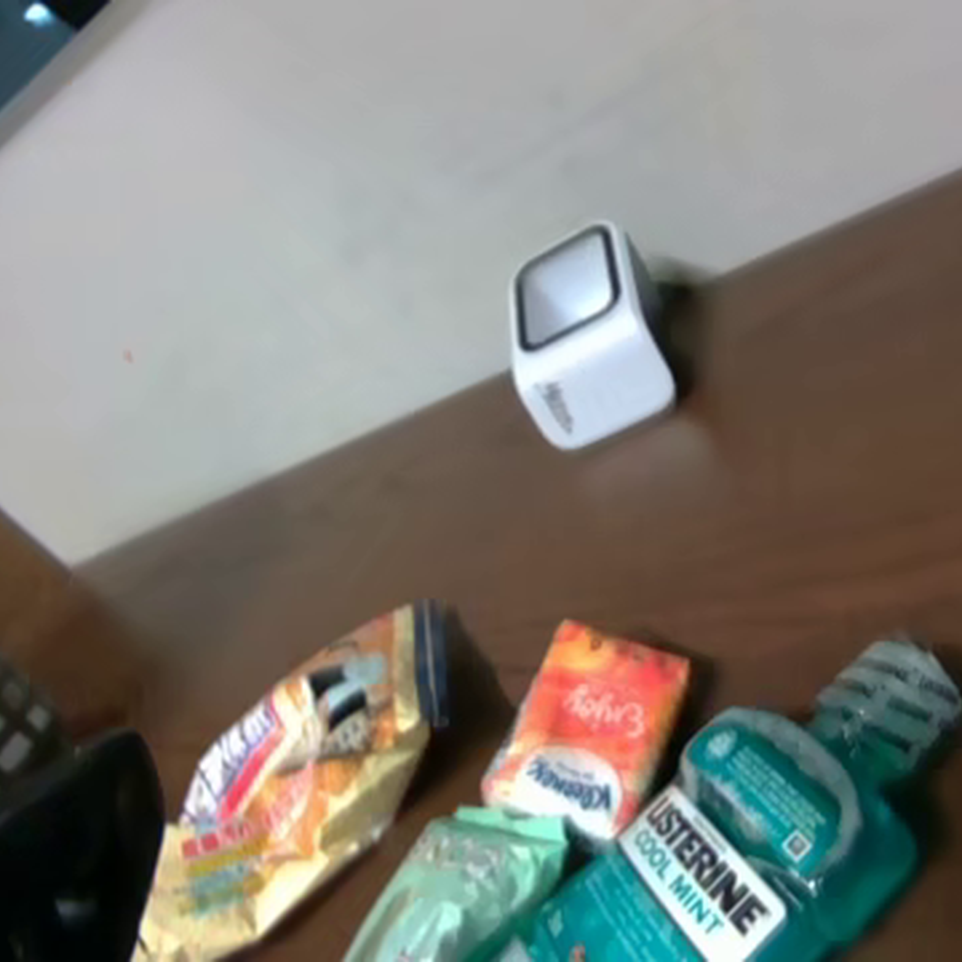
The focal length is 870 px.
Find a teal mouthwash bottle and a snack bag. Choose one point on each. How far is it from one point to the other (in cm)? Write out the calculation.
Teal mouthwash bottle: at (760, 864), depth: about 22.3 cm
Snack bag: at (581, 749), depth: about 29.0 cm
Gap across the image: about 4.7 cm
Depth gap = 29.0 - 22.3 = 6.7 cm
Total distance = sqrt(gap across the image^2 + depth gap^2) = sqrt(4.7^2 + 6.7^2) = 8.2 cm
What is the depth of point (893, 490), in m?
0.351
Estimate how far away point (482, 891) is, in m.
0.265
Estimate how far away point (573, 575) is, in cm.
43.3
